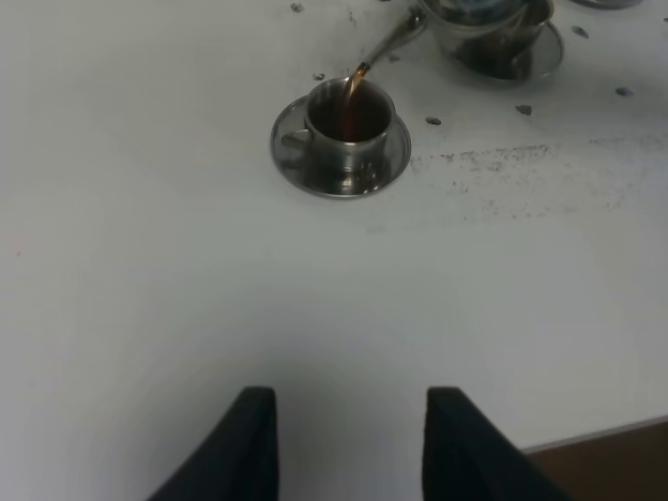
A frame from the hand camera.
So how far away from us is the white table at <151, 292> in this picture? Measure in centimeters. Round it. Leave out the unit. 38
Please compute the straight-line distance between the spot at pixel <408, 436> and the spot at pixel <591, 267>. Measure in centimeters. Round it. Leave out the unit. 16
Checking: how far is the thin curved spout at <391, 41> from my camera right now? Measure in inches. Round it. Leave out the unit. 20
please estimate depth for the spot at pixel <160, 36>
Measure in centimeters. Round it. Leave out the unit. 50
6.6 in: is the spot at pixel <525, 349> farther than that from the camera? Yes
